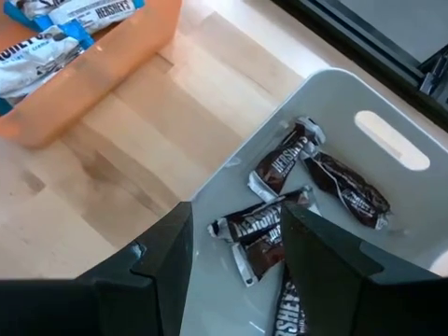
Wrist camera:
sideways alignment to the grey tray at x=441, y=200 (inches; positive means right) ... +5.5
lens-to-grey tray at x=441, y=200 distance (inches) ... 7.9
